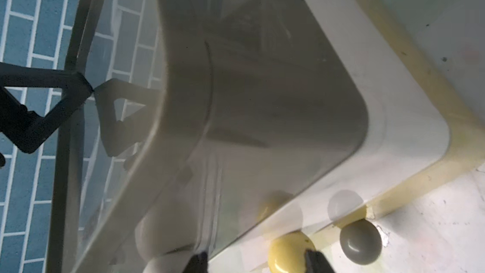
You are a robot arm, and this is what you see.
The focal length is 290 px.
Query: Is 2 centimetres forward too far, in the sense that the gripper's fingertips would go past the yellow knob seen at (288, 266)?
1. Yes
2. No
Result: 2
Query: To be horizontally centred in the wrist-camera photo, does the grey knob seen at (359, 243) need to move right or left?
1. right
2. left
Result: 2
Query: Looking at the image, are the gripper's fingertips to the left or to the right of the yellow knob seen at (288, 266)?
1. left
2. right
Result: 1
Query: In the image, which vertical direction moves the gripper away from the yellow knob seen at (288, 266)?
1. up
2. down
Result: 1
